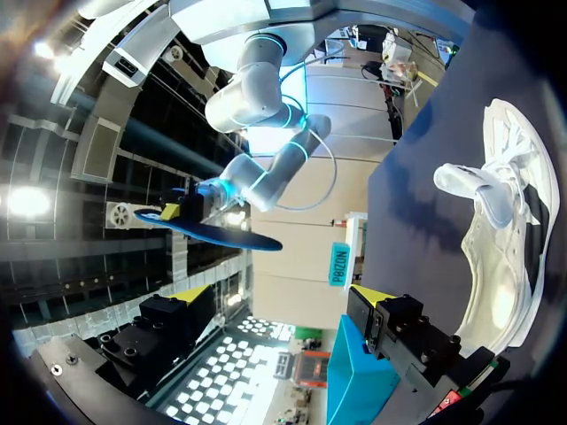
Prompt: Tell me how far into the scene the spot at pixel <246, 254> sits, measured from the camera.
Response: 23.8 ft

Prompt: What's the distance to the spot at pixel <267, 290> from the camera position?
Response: 8.3 ft

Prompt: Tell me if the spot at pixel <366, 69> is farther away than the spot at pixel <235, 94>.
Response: yes

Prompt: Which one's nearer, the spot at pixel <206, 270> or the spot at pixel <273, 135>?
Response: the spot at pixel <273, 135>

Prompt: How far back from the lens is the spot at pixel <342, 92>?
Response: 6.7 ft

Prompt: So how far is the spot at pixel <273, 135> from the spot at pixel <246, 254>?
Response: 19.7 ft

